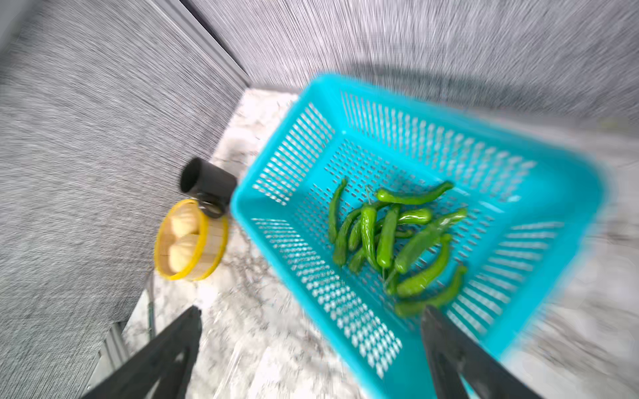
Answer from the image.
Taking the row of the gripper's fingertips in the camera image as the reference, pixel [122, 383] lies below it.
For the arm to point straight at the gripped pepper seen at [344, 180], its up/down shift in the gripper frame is 0.066 m down.
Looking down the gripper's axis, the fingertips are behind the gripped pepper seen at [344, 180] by 0.294 m.
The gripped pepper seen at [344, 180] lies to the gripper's right.
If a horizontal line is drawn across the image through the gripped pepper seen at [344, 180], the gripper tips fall below it.
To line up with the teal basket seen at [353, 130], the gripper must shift right.
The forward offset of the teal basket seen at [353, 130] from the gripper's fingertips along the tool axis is 0.347 m.
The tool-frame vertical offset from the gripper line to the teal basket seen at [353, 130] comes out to 0.002 m up.
